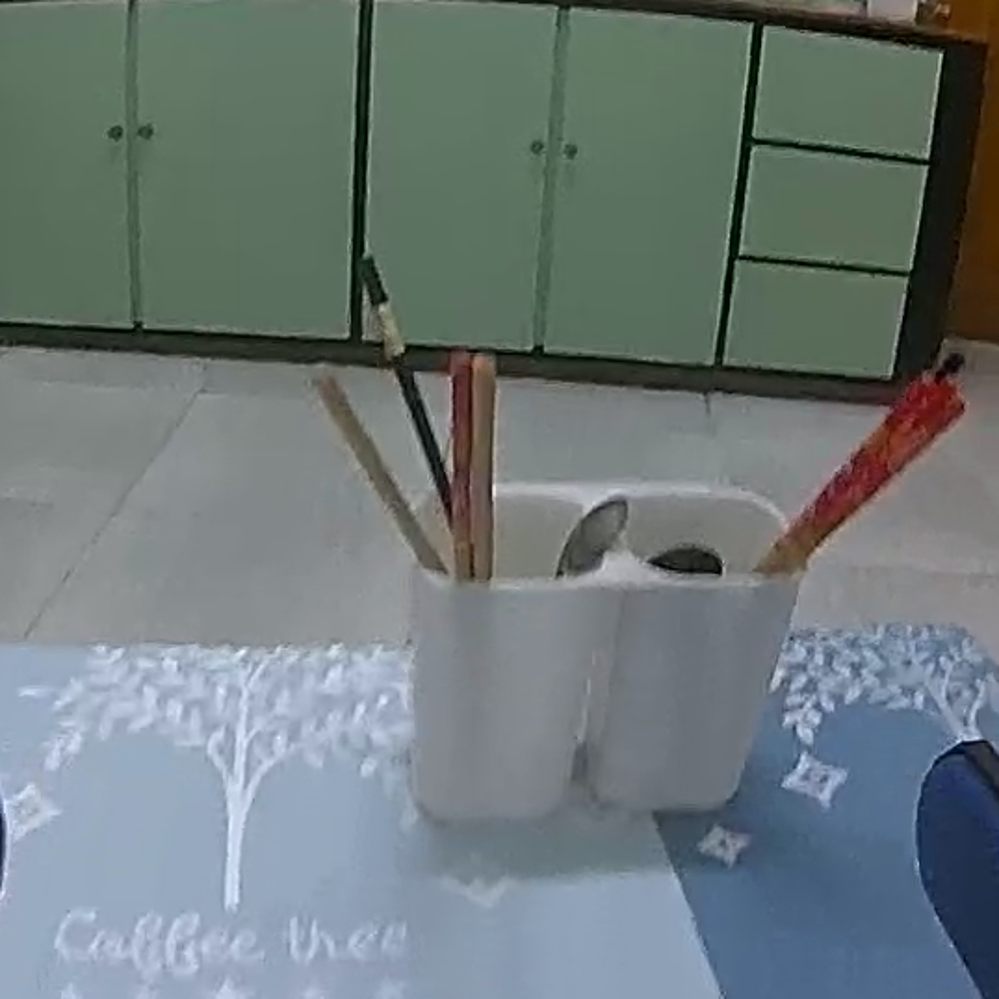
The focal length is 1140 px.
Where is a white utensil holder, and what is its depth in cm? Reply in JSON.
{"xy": [628, 676], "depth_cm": 42.7}
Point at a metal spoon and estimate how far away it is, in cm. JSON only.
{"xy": [598, 535], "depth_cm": 42.7}
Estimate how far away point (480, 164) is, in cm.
213.6
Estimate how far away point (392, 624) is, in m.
1.486
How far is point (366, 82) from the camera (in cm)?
208.7
